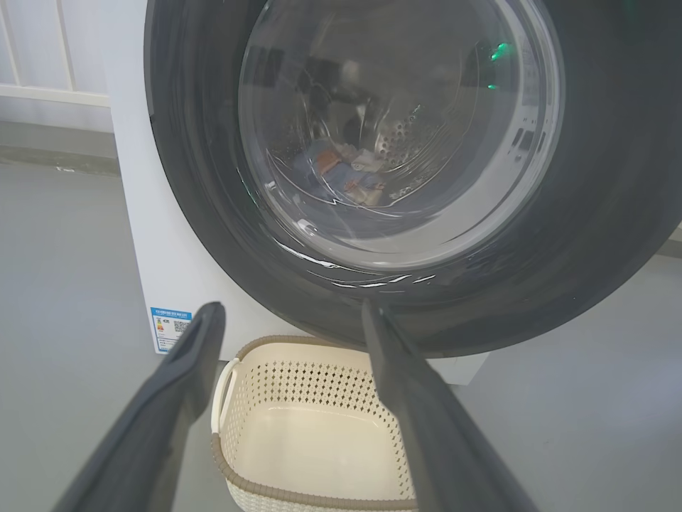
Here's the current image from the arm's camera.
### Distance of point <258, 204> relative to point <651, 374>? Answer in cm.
Approximately 90.9 cm.

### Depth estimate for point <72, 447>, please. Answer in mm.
I'd say 454 mm.

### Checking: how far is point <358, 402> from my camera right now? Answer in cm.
The depth is 58.6 cm.

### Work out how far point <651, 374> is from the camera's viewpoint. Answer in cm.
The depth is 79.2 cm.

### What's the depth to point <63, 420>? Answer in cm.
Looks like 47.9 cm.

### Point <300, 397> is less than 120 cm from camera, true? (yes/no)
Yes

